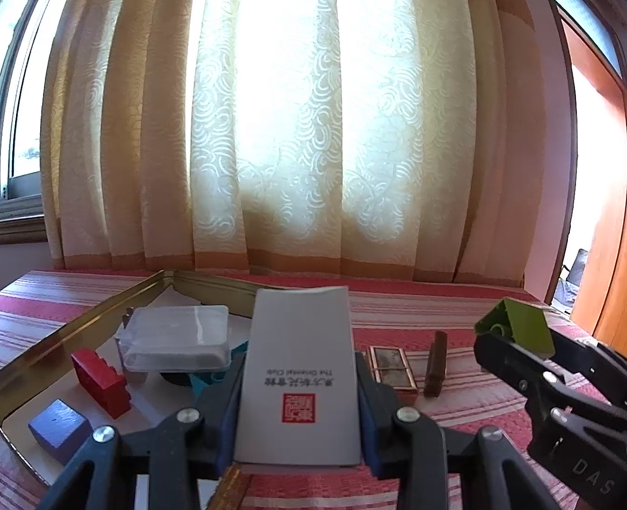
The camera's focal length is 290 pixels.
* **lens-to-white box near <301, 380> distance:** 9.2 cm
* **depth at the gold tin near <70, 330>:** 18.4 cm
* **the dark brown bar near <437, 364> distance to camera:** 25.2 cm
* **estimated depth of the striped red bedspread near <471, 413>:** 21.2 cm
* **deeper object, the red brick near <100, 382> vs the small copper-framed tin near <391, 368>:** The small copper-framed tin
* **point <489, 143> vs point <238, 313> closest:** Point <238, 313>
